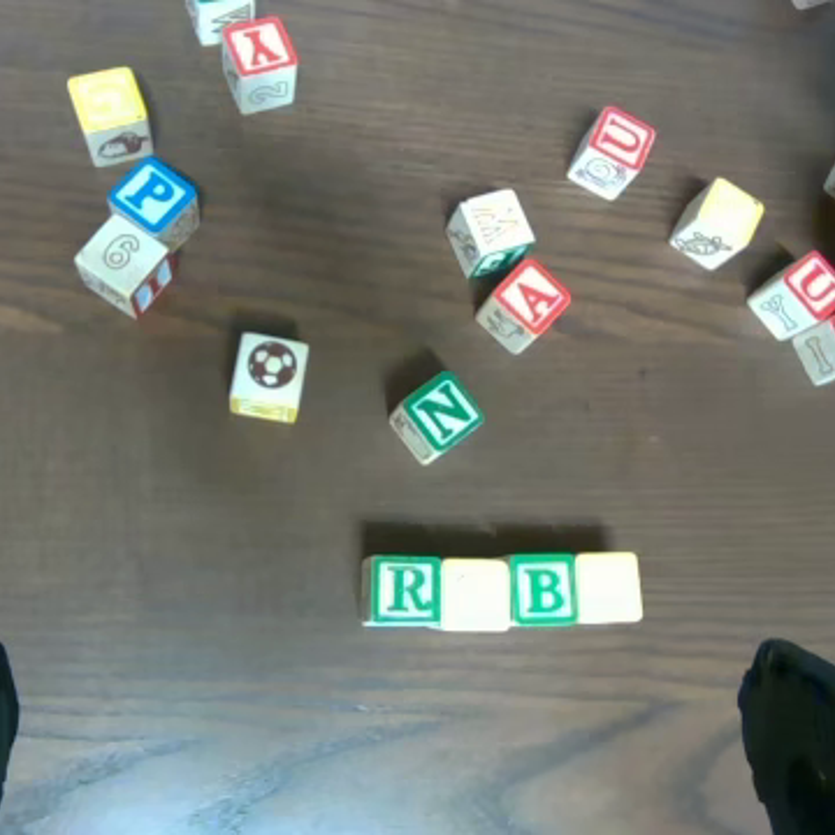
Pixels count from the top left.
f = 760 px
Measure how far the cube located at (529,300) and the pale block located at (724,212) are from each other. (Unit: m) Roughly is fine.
0.12 m
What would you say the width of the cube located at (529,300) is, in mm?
39 mm
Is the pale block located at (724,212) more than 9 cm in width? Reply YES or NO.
NO
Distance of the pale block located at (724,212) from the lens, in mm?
387 mm
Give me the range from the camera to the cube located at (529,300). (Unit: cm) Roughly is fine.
36 cm
